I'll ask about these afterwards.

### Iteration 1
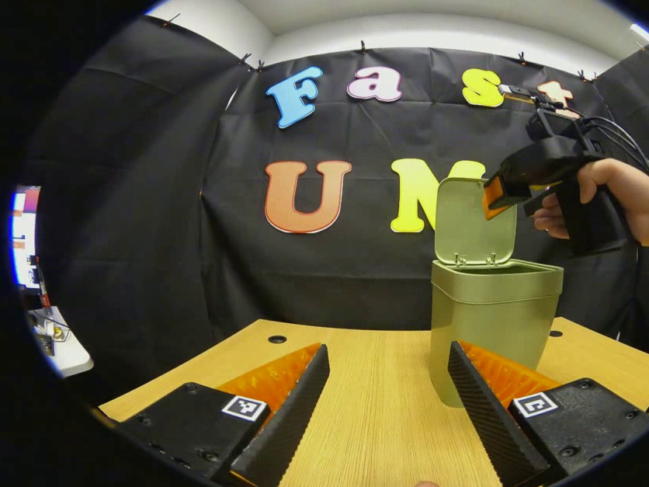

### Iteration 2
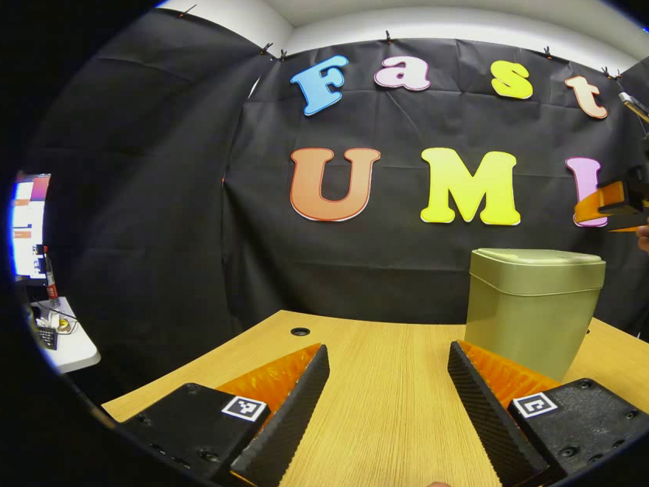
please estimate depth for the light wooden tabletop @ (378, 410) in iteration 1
30.5 cm.

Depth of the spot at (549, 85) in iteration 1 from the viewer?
52.0 cm.

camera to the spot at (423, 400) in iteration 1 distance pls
31.3 cm.

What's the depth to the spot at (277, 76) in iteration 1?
83.2 cm.

